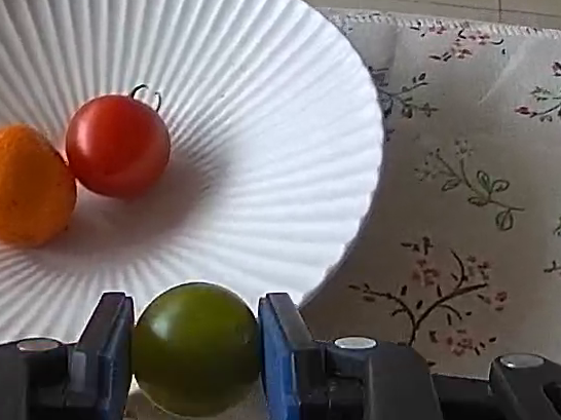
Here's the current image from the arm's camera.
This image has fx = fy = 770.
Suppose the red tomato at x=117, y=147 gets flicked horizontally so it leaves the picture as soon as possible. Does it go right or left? left
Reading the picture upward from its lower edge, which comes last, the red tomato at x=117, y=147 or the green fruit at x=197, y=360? the red tomato
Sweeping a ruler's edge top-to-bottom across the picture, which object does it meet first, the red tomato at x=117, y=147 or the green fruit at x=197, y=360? the red tomato
